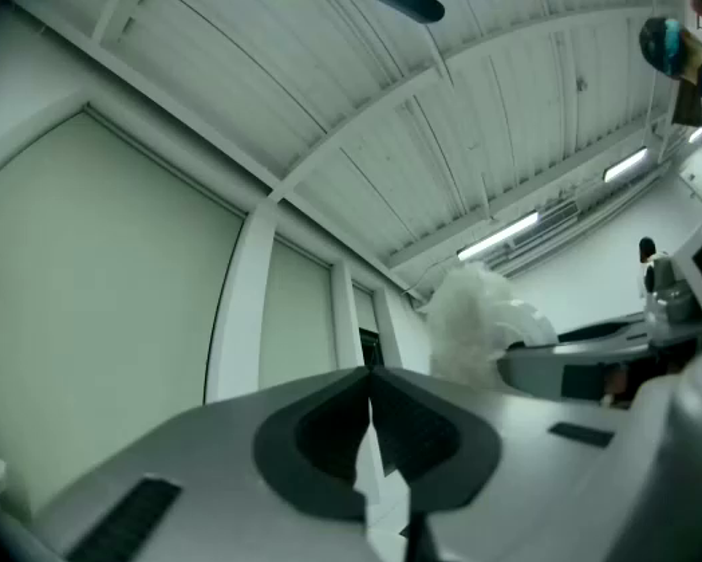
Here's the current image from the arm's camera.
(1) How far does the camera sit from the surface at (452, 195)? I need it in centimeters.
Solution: 206.2 cm
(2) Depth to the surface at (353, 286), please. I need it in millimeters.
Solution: 2741 mm
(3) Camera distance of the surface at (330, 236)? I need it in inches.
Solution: 89.0 in
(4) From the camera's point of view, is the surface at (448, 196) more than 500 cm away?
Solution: no
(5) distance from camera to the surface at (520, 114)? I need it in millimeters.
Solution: 1206 mm
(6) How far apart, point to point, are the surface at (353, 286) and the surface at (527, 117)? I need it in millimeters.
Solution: 2885 mm
